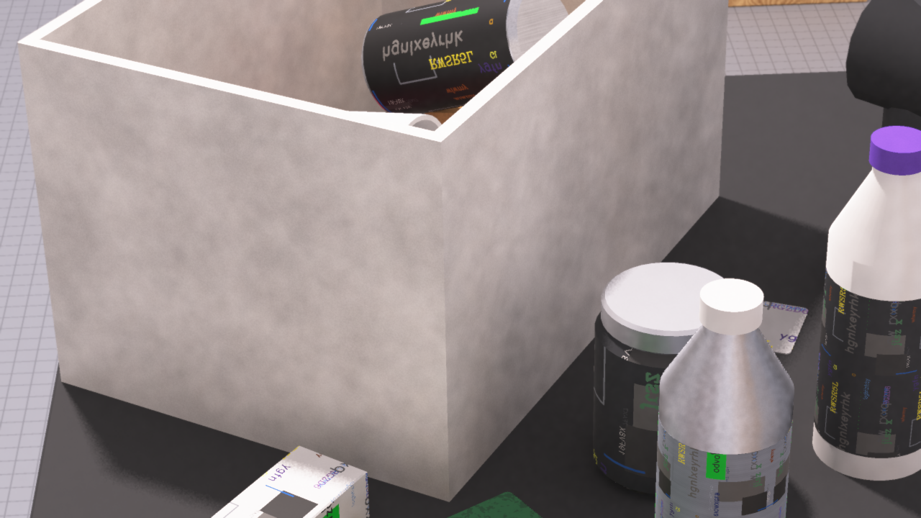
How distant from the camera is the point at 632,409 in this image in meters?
1.18

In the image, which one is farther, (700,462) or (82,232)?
(82,232)

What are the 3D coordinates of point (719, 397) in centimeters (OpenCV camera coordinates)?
(12.3, 6.6, 106.2)

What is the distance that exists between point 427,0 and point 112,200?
0.37 metres

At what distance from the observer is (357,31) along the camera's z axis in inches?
60.09

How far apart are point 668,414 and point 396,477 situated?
0.20 m

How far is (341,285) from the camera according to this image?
1.18 meters

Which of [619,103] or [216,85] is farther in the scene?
[619,103]

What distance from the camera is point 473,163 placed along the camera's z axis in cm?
113.9

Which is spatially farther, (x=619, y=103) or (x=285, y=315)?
(x=619, y=103)

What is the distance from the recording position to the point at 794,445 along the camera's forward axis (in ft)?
4.11

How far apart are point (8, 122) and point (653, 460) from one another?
101.68 inches

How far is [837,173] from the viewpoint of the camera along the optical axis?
152.2cm

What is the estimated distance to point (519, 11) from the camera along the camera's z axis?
52.09 inches

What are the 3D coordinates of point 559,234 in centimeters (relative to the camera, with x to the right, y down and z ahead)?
(5.6, -1.4, 126.3)

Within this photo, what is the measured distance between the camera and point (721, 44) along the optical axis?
4.700ft

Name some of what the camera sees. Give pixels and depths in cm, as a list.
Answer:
- can (450, 50): 134.6 cm

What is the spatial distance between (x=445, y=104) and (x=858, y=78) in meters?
0.25
